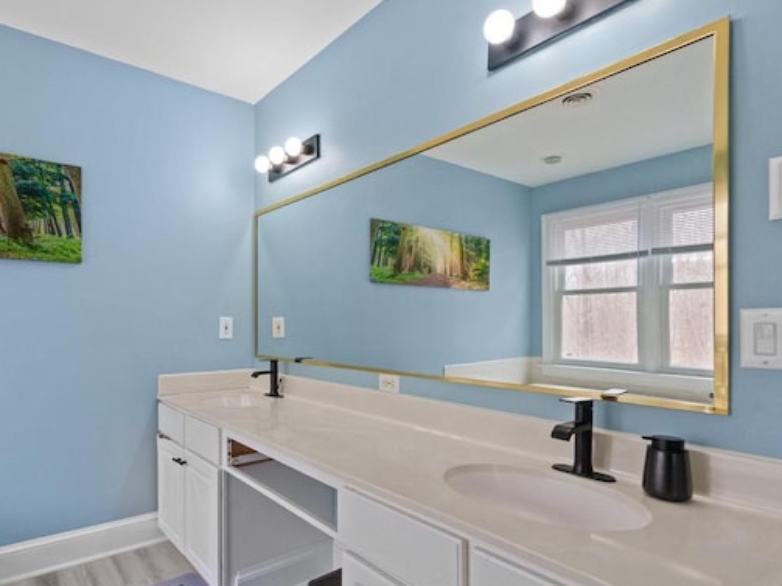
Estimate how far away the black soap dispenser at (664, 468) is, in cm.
99.1
